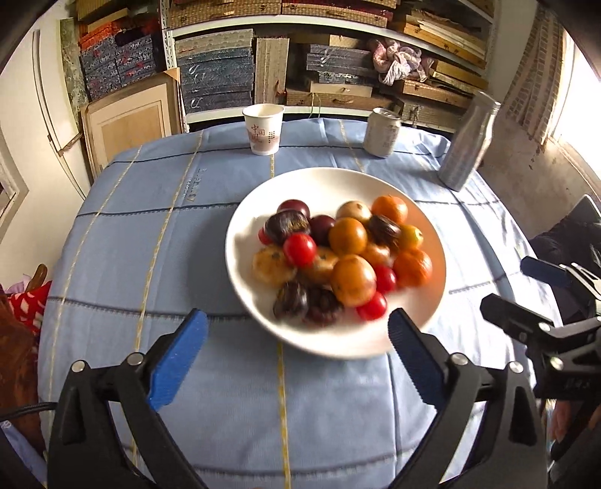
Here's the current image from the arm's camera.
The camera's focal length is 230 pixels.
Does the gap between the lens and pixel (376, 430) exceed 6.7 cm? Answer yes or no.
yes
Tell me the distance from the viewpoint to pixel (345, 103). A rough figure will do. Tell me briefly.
In camera coordinates, pixel (345, 103) has a depth of 108 cm.
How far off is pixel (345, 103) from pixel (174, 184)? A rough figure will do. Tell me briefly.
From pixel (174, 184) to pixel (345, 103) it is 111 cm.
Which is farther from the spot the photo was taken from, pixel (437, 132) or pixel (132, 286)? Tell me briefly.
Out of pixel (437, 132) and pixel (132, 286), the one further from the camera is pixel (437, 132).
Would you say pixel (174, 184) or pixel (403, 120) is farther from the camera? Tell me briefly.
Looking at pixel (174, 184) and pixel (403, 120), the one further back is pixel (403, 120).
